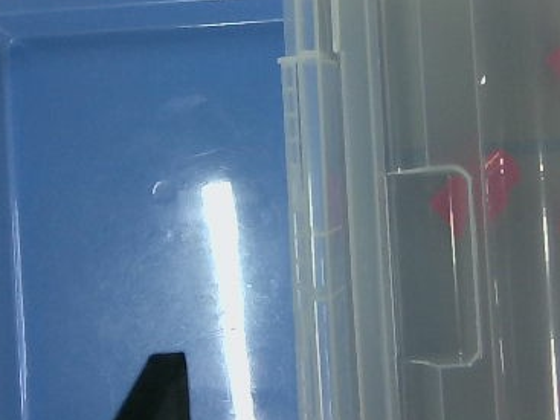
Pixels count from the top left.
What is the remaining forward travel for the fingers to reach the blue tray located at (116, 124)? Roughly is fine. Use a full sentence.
To be level with the blue tray located at (116, 124), the gripper must still advance 0.33 meters.

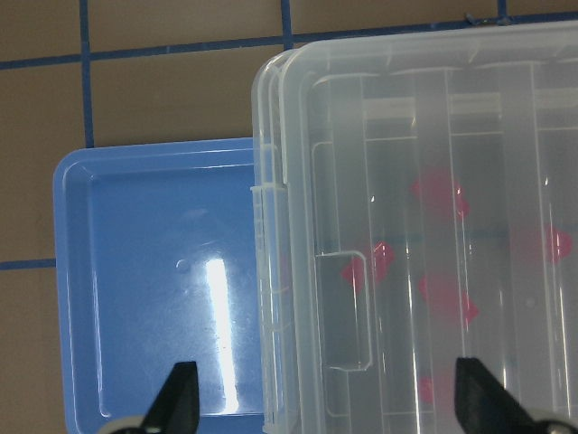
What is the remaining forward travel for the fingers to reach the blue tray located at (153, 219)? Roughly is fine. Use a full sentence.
To be level with the blue tray located at (153, 219), the gripper must still advance 0.33 meters.

